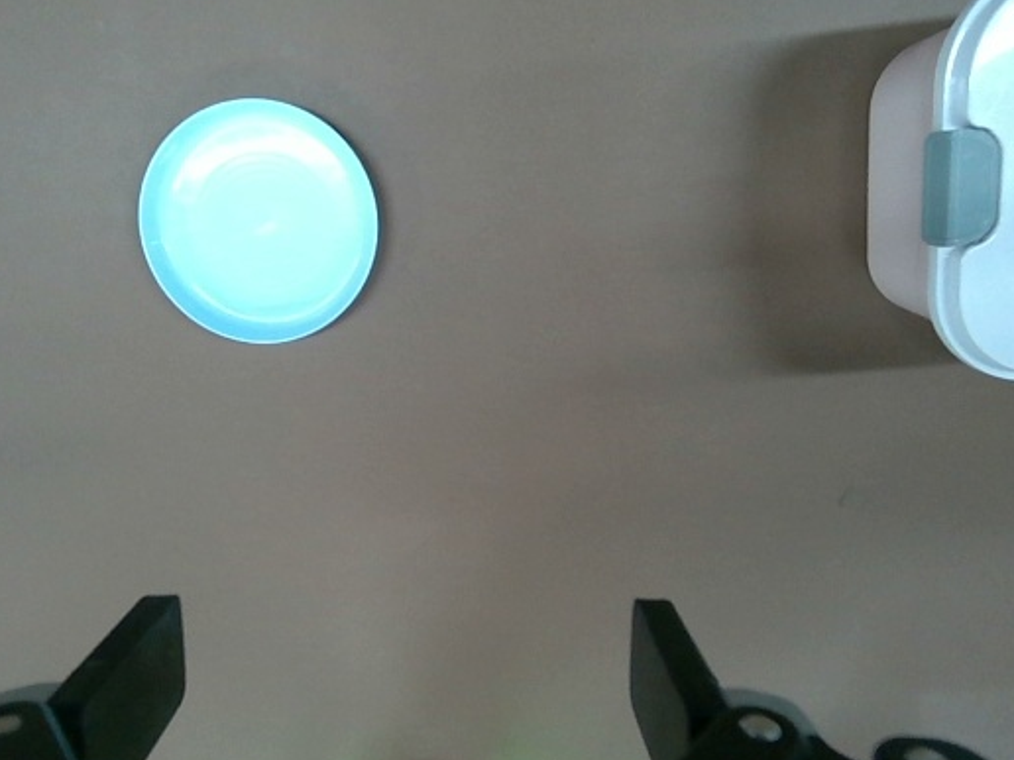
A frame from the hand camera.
What's the blue plate near column 258, row 209's width (cm)?
18.3 centimetres.

